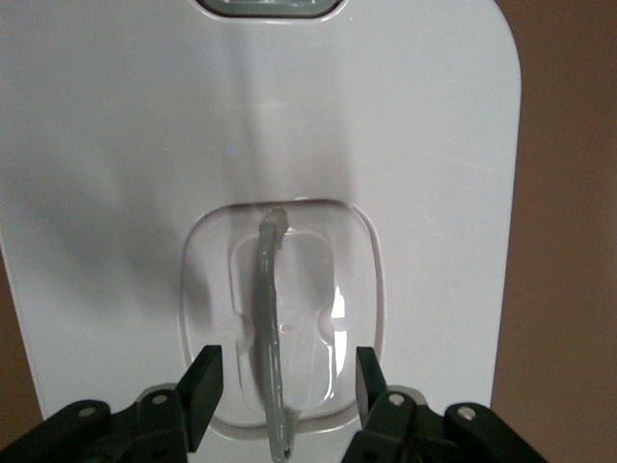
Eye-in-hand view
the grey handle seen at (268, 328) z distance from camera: 0.17 metres
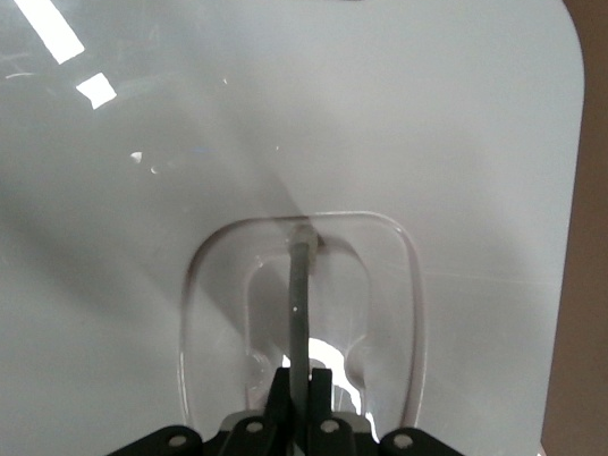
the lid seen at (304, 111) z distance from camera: 0.17 metres
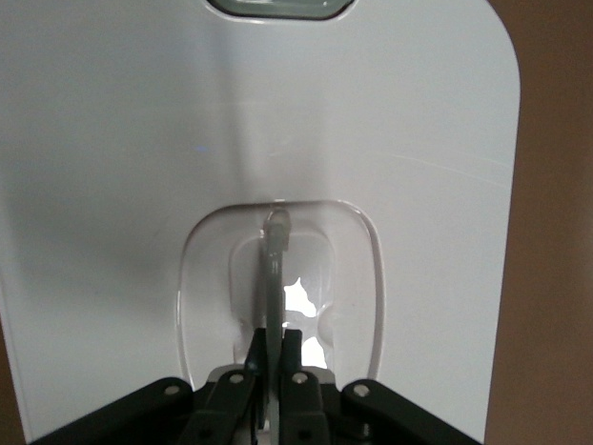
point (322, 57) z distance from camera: 0.15 metres
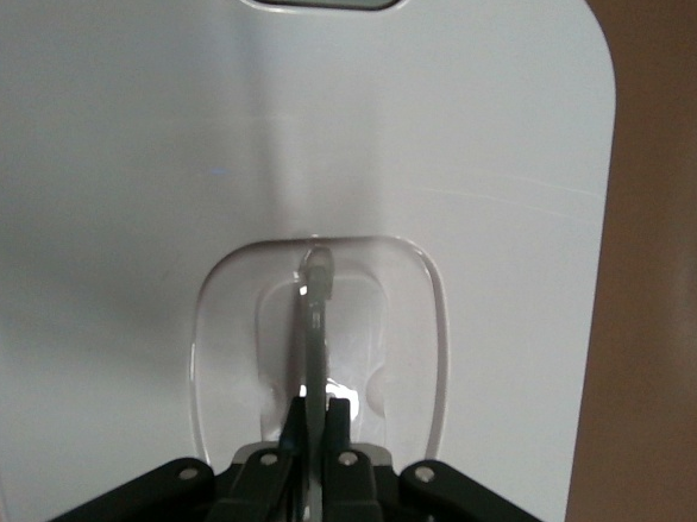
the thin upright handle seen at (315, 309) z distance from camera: 0.16 metres
